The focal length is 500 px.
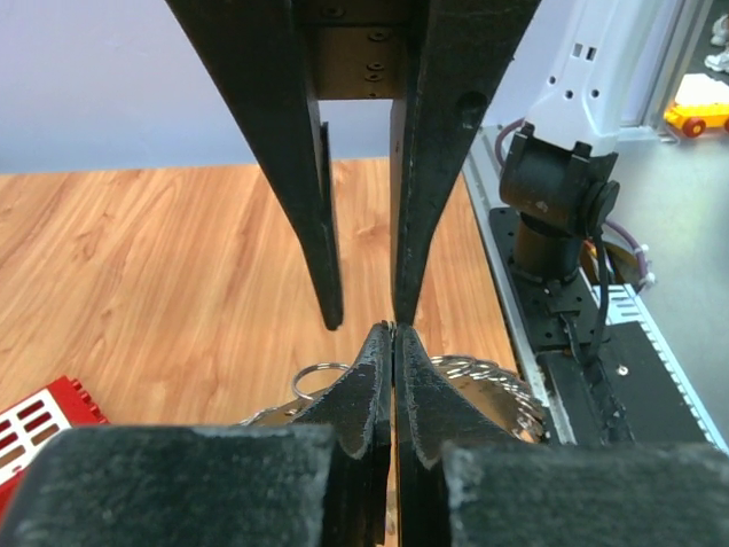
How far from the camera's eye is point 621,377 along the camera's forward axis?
15.15 inches

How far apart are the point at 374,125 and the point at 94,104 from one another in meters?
0.377

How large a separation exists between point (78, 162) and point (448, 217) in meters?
0.553

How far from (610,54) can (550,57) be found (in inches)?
14.07

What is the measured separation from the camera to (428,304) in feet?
1.520

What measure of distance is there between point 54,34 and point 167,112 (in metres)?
0.147

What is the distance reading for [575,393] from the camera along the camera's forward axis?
383mm

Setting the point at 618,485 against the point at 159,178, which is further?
the point at 159,178

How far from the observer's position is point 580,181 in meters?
0.363

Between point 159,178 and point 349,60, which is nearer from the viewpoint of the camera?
point 349,60

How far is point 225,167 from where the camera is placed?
66.5 centimetres

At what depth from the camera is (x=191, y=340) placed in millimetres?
449

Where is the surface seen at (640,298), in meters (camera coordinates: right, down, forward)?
(0.262, 0.024, 0.450)

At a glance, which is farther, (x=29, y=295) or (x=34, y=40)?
(x=34, y=40)

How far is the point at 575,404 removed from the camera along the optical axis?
1.232 feet

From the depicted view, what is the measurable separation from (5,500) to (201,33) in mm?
362

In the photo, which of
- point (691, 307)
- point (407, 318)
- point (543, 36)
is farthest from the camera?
point (543, 36)

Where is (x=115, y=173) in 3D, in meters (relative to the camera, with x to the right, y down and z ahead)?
(-0.323, -0.130, 0.668)

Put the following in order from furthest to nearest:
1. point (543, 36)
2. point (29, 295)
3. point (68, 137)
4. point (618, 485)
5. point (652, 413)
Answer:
point (68, 137)
point (543, 36)
point (29, 295)
point (652, 413)
point (618, 485)

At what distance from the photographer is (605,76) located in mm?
336

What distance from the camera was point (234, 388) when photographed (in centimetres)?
40.9

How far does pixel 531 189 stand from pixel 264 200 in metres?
0.331

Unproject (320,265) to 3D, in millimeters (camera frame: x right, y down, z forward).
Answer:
(-12, -2, 144)
